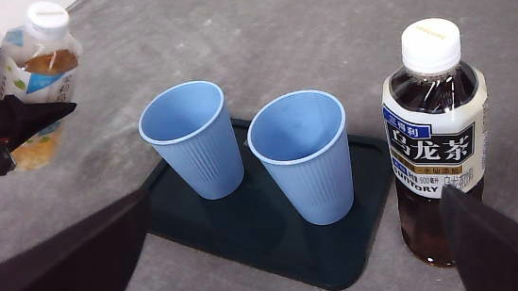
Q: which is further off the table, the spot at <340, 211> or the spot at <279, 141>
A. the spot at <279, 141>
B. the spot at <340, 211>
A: A
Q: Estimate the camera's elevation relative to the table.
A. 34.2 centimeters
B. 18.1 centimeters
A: A
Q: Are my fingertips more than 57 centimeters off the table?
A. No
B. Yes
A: A
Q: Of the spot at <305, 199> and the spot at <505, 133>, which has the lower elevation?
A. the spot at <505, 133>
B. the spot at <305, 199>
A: A
